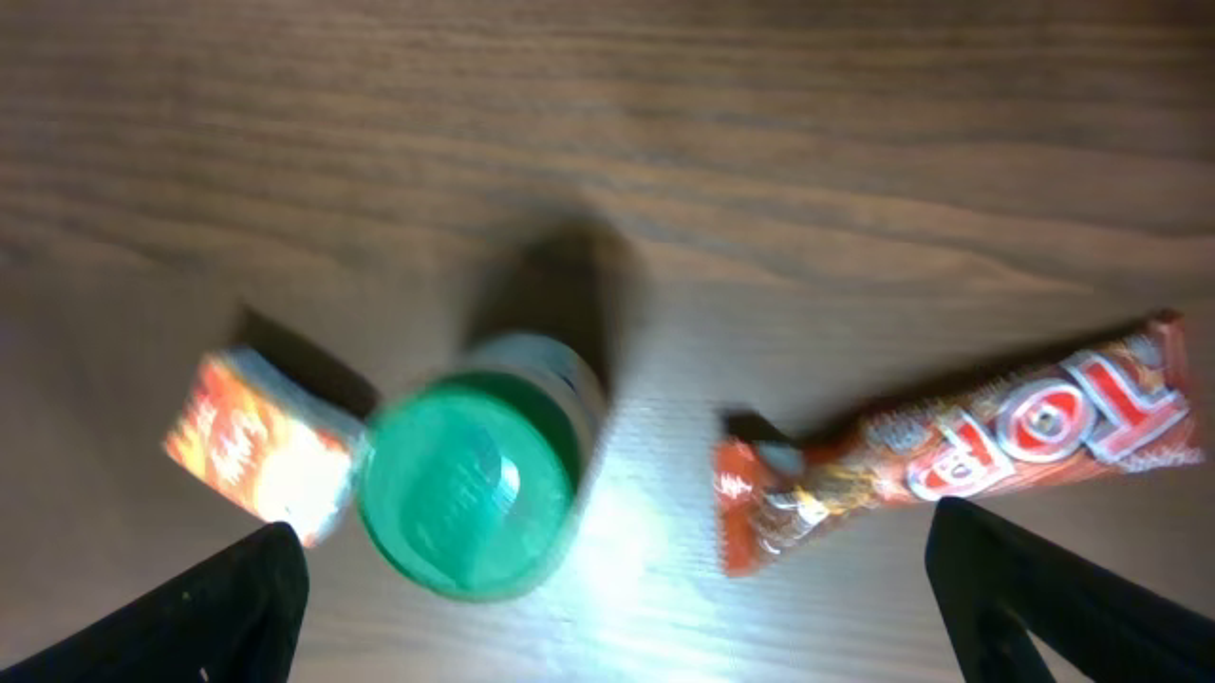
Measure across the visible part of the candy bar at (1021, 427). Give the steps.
Real size: about 16.6 cm
Edge pixels: (717, 503), (1187, 386)
Apparent size = sqrt((1187 - 717)^2 + (503 - 386)^2) = 484 px
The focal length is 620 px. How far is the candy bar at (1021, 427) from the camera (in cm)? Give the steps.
Depth = focal length * real size / apparent size = 620 * 16.6 / 484 = 21.3 cm
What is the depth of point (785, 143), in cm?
21.9
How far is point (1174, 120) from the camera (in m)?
0.201
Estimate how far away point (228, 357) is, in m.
0.250
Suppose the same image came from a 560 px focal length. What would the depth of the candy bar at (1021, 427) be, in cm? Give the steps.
Depth = focal length * real size / apparent size = 560 * 16.6 / 484 = 19.2 cm
